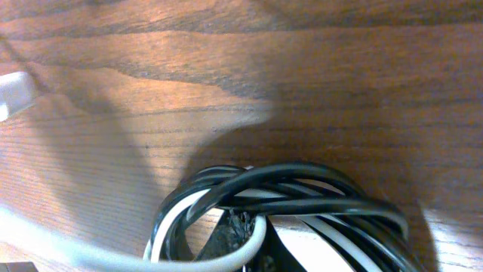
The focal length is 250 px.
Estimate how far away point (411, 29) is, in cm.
5.7
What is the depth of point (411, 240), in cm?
7.3
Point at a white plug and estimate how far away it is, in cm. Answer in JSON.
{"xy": [11, 95], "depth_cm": 13.3}
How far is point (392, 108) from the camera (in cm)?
6.4
